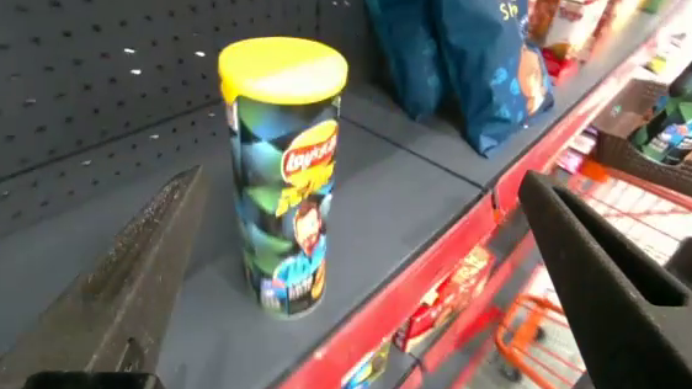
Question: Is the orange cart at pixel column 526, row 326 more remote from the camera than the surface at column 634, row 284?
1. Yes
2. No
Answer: 1

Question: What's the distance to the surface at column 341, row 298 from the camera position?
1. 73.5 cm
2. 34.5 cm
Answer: 2

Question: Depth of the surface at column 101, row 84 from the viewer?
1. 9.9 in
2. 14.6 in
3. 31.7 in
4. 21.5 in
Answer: 2

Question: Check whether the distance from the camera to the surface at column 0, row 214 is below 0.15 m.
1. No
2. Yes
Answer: 1

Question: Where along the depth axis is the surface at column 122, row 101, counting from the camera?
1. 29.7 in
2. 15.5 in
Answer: 2

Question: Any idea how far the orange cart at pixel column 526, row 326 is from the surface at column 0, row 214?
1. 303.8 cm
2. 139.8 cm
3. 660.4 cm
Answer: 2

